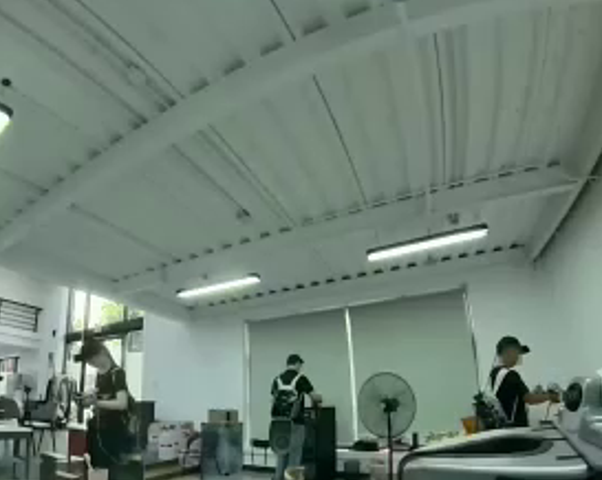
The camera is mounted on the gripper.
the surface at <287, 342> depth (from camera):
5.62 meters
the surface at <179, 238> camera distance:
3.82 meters
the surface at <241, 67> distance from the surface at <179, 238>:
2.32 meters
